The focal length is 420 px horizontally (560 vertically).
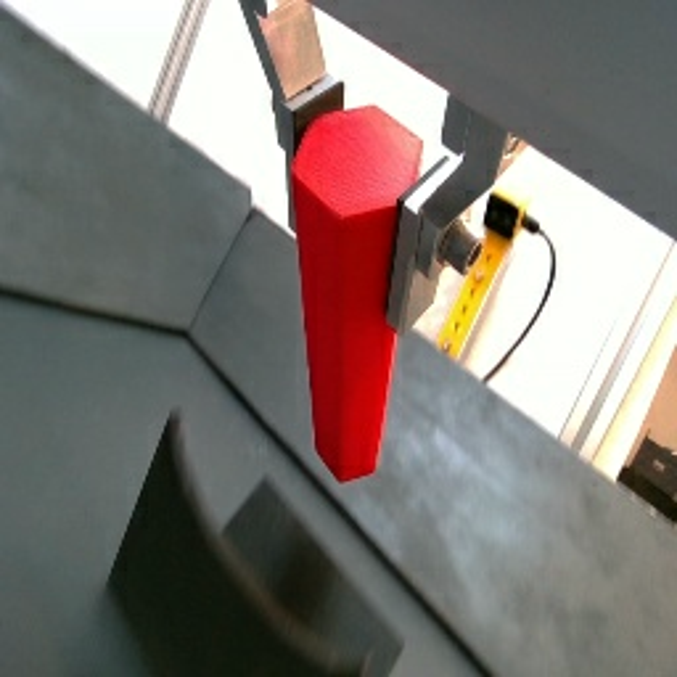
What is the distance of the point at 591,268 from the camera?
0.520m

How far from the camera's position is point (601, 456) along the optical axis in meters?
0.467

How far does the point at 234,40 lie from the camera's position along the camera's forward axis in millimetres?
885

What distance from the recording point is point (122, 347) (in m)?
0.406

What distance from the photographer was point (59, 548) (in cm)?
20.2

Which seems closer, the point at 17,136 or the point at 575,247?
the point at 17,136

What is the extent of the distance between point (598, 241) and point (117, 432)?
56.1 cm

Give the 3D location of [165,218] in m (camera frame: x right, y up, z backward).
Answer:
(-0.203, 0.114, -0.506)

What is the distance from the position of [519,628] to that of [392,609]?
4.22 inches

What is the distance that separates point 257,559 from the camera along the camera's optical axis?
0.260m

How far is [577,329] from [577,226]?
103 mm

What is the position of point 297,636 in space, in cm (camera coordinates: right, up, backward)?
(-1.2, -8.2, -15.3)

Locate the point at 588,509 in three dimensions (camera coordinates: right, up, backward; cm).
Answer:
(24.5, -11.9, -39.0)

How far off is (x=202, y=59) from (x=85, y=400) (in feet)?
2.666

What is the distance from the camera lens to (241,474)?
1.155ft

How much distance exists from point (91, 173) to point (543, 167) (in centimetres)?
56.2

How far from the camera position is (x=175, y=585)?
18.3 cm

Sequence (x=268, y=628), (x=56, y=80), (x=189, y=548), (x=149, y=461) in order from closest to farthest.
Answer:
(x=268, y=628), (x=189, y=548), (x=149, y=461), (x=56, y=80)

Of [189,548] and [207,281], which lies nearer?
[189,548]

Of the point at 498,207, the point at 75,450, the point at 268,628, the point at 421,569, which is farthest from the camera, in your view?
the point at 498,207

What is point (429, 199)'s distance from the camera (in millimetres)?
108

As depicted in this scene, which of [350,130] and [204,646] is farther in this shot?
[204,646]

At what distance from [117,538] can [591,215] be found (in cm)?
58.2
